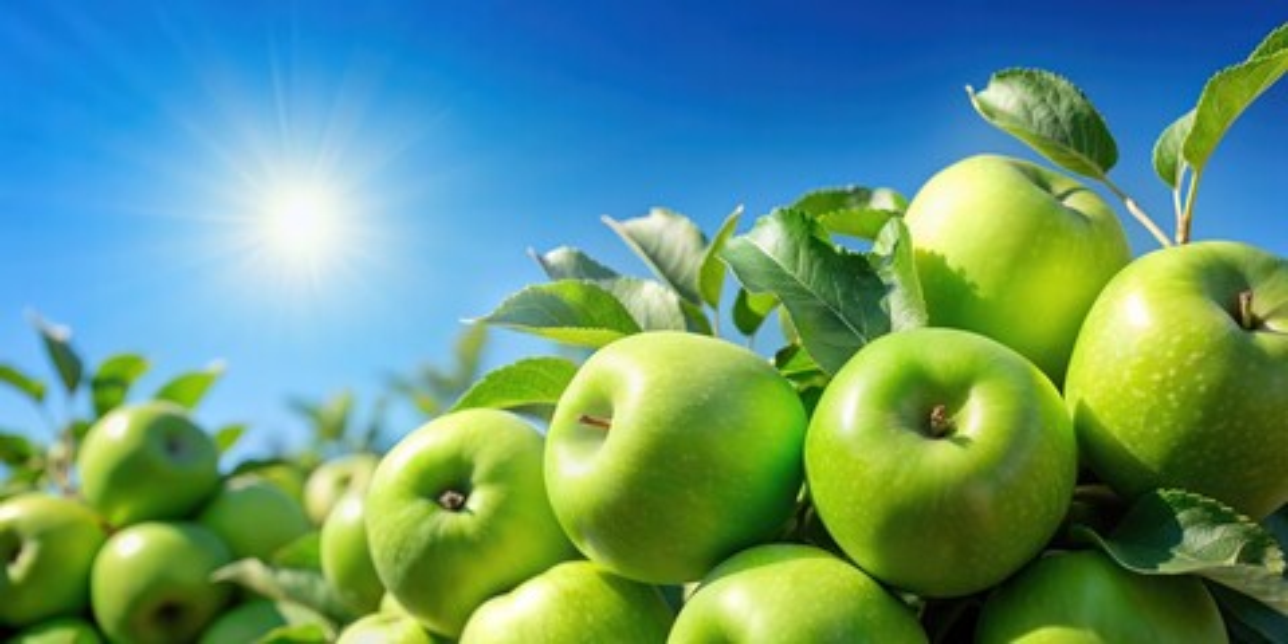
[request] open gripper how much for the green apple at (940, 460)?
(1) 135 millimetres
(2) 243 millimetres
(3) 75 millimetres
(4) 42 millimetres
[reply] 3
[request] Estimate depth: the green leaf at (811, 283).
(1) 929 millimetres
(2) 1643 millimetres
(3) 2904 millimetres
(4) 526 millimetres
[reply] 4
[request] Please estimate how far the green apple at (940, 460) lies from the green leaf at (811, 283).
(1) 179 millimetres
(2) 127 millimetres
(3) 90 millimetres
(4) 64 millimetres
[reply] 3
